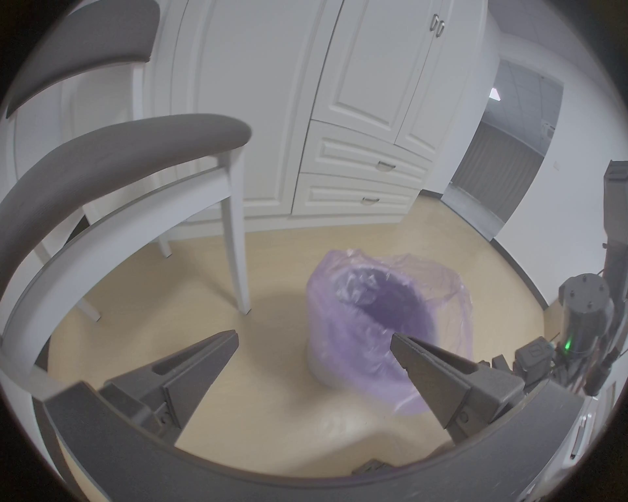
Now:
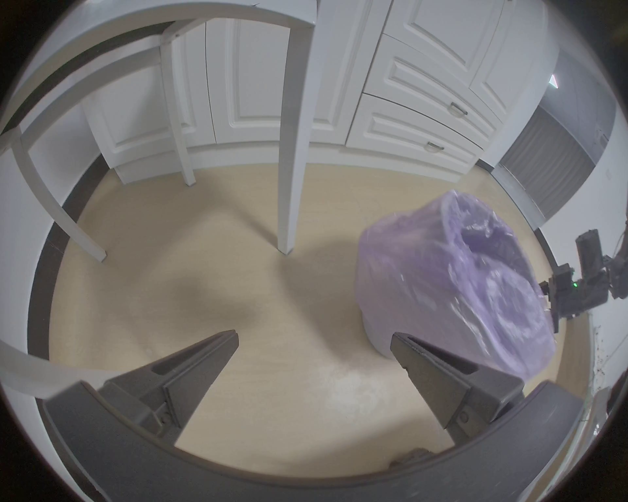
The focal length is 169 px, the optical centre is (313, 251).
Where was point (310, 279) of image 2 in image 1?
[265, 332]
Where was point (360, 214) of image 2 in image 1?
[305, 273]
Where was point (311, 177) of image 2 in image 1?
[265, 244]
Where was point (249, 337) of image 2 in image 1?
[223, 378]
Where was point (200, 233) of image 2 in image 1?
[179, 300]
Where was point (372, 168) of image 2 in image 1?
[318, 227]
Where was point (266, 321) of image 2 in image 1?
[234, 365]
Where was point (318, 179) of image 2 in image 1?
[271, 245]
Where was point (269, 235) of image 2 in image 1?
[232, 299]
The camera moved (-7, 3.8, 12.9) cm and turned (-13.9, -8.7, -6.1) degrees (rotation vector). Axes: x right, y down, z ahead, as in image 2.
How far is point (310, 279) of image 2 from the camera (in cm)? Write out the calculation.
Match in image 1: (265, 332)
Lens distortion: too large to triangulate
Estimated depth ≈ 33.7 cm
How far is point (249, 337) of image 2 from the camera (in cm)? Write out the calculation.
Match in image 1: (223, 378)
Lens distortion: too large to triangulate
Estimated depth ≈ 26.1 cm
